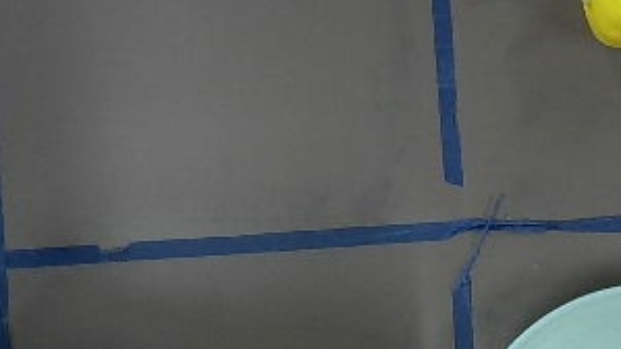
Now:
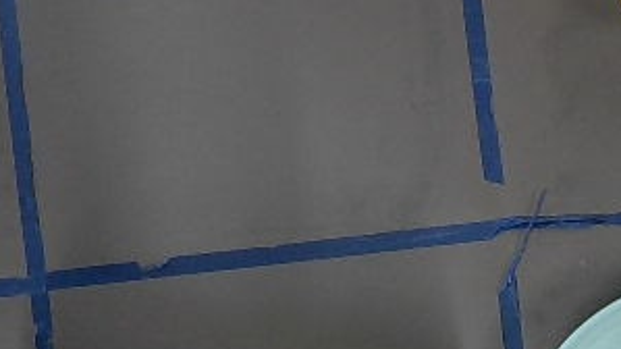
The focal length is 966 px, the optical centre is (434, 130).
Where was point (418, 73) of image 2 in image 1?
[386, 75]
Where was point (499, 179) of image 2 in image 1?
[459, 181]
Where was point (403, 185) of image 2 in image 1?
[365, 183]
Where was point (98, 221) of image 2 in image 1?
[61, 203]
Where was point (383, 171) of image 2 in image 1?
[346, 168]
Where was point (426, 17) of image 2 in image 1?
[397, 21]
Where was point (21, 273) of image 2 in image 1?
out of view
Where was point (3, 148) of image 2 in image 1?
out of view
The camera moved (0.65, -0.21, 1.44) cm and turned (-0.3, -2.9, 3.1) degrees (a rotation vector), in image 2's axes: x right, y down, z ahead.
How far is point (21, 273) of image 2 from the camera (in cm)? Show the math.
Same point in image 1: out of view, so can't triangulate
Depth by eye ≈ 51.1 cm
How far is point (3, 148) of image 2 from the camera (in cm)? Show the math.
Same point in image 1: out of view, so can't triangulate
Depth by eye ≈ 51.0 cm
